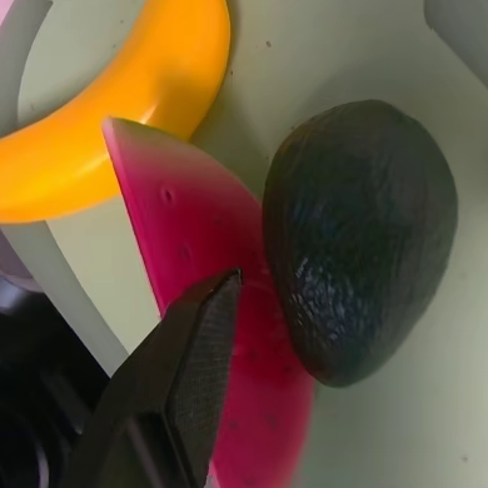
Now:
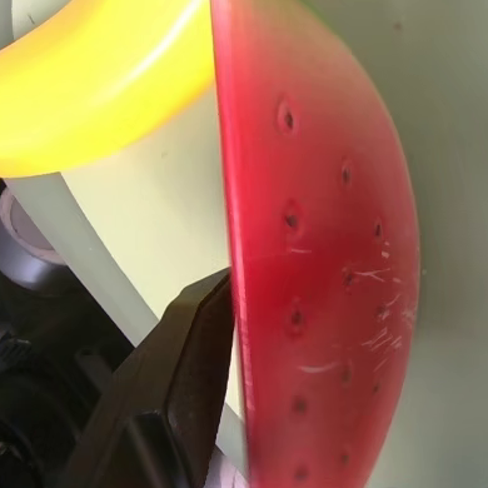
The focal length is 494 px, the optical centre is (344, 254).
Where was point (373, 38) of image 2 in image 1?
[274, 136]
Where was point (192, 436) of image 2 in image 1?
on the gripper
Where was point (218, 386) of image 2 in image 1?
on the gripper
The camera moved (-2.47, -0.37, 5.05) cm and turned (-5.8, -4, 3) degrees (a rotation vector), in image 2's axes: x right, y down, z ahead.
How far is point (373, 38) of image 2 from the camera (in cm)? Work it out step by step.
In image 1: (274, 136)
Lens distortion: small
With the camera's turn undone = (274, 136) rotated by (5.8, 4, -3) degrees = (300, 86)
Disparity in x = 300 − 373 = -73 px
Pixels from centre = 300 − 344 = -44 px
Depth = (focal length × move right − pixels from centre × move ahead) / disparity = (494 × (-2.47) − (-44) × 5.05) / (-73) = (-1220.18 − (-222.2)) / (-73) = -997.98 / (-73) = 13.7 cm
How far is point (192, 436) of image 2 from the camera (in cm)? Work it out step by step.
In image 1: it moves with the camera, so can't triangulate
Depth by eye ≈ 8.8 cm
